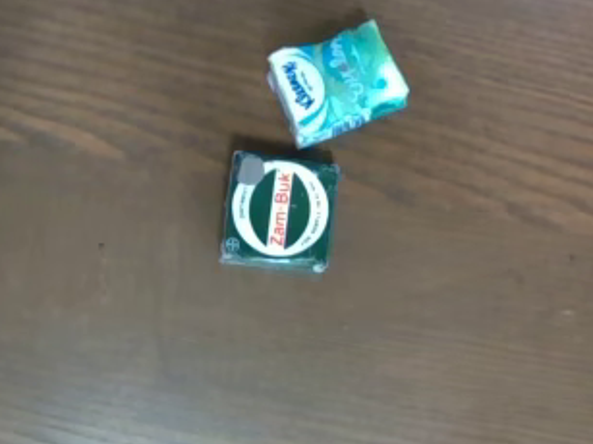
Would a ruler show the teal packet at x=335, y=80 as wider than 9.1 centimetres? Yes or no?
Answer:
no
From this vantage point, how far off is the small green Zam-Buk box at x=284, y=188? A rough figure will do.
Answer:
36 centimetres
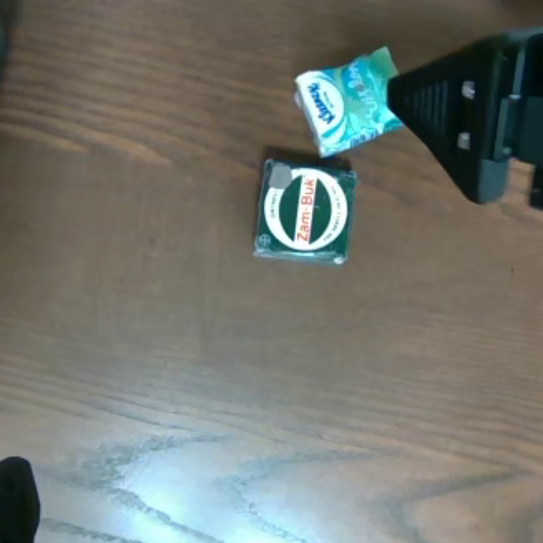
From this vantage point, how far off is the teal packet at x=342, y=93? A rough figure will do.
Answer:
36 centimetres
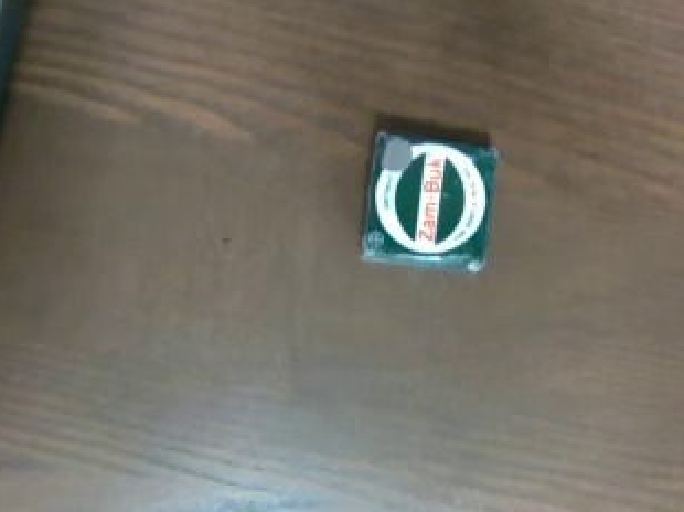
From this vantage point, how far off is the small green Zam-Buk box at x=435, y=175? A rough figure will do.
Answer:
36 centimetres
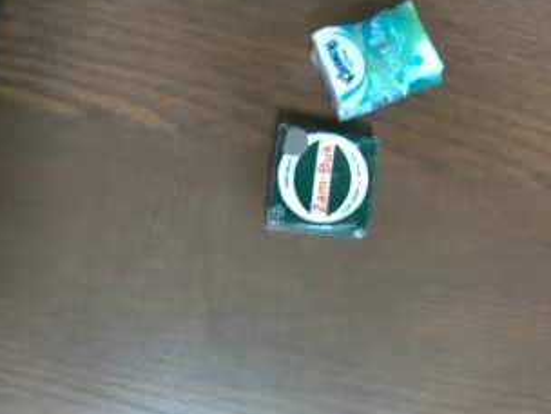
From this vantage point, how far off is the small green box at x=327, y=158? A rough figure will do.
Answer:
36 centimetres
